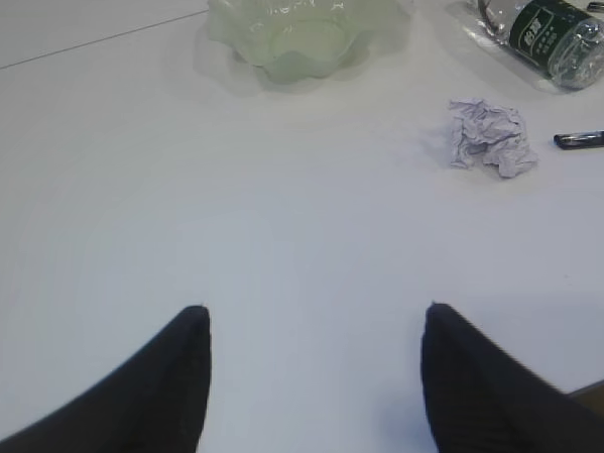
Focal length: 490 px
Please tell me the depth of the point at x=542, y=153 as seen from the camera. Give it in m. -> Looks like 0.43 m.
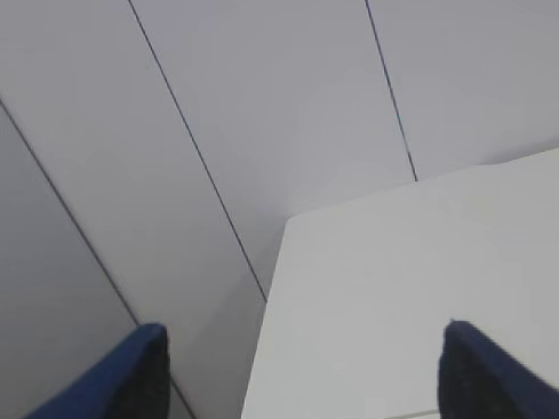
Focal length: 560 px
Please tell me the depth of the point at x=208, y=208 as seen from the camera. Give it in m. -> Looks like 1.16 m.
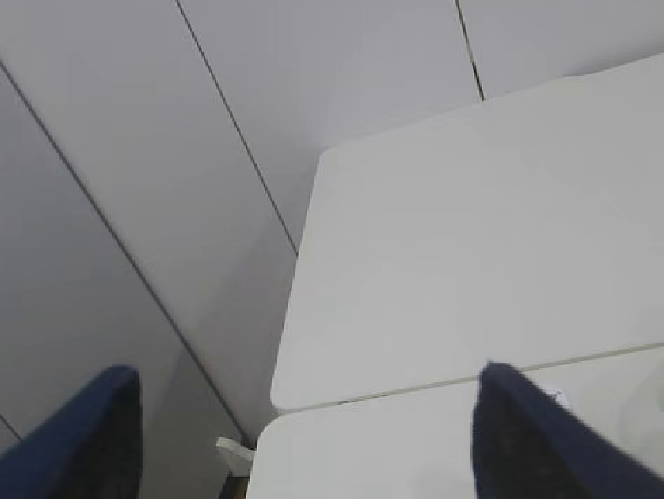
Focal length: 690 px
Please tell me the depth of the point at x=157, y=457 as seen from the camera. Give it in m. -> Looks like 1.35 m.
